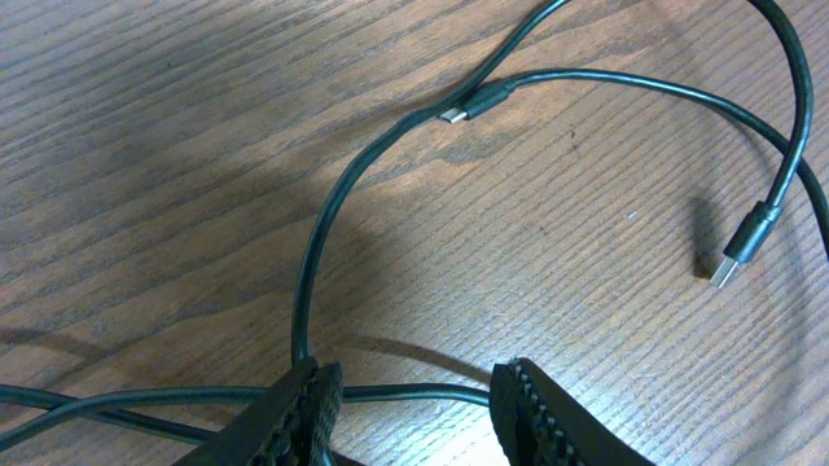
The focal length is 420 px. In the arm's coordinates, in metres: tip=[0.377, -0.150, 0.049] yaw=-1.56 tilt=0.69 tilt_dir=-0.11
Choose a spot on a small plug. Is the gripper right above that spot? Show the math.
Small plug: pixel (749, 237)
Spot straight below the gripper: (397, 363)
Offset right in the image ≈ 0.131 m
Offset up in the image ≈ 0.048 m
Image right, in the arm's axes = (cos(yaw), sin(yaw)) = (cos(-1.56), sin(-1.56)) = (0.011, -1.000)
Image up, in the arm's axes = (-sin(yaw), cos(yaw)) = (1.000, 0.011)
Move = offset right × image right + offset up × image up = 0.131 × (0.011, -1.000) + 0.048 × (1.000, 0.011) = (0.049, -0.130) m
Goal = tip + move = (0.377, -0.150) + (0.049, -0.130) = (0.426, -0.280) m
Length of the move = √(0.049² + (-0.130)²) = 0.139 m
Lined up (within 0.02 m)? 0.139 ≥ 0.02, so no
